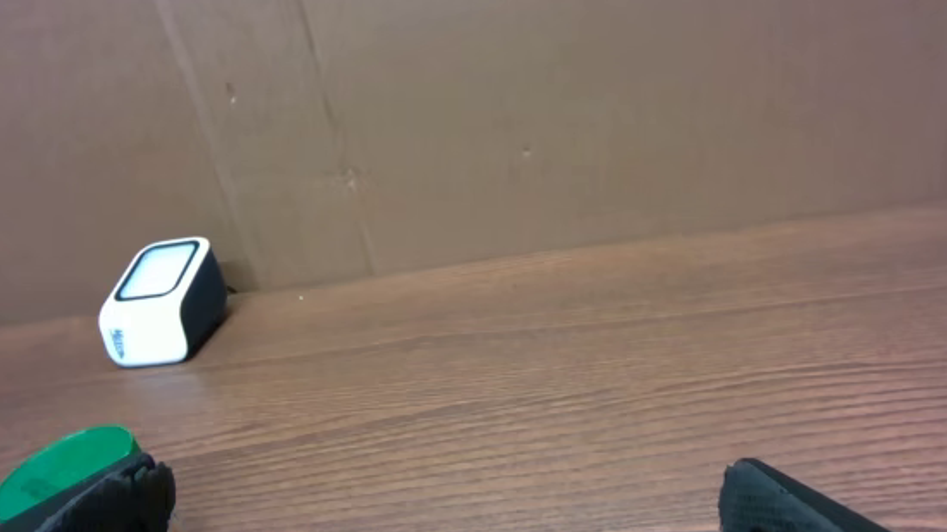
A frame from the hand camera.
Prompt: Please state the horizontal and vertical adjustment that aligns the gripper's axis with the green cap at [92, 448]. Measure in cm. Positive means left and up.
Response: +19.8, -13.6

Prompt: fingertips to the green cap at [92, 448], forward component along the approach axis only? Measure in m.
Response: 0.161

